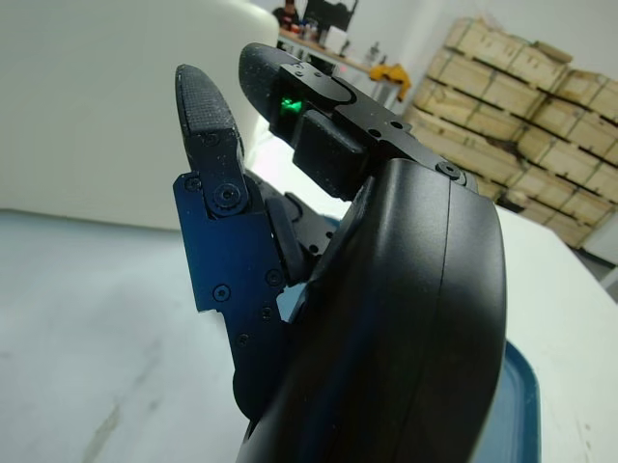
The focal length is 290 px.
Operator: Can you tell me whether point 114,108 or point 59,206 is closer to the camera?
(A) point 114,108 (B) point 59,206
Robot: A
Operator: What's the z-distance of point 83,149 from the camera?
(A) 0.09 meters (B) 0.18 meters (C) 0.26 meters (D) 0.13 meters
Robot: B
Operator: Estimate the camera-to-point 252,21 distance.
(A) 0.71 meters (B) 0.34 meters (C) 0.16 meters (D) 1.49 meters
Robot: C
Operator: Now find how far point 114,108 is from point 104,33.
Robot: 0.04 meters
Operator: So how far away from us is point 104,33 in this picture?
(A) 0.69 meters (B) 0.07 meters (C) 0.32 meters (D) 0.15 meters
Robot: D
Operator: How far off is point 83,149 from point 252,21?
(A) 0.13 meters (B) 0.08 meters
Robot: A
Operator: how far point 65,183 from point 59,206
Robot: 0.02 meters
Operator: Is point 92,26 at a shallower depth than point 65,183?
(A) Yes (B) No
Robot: A
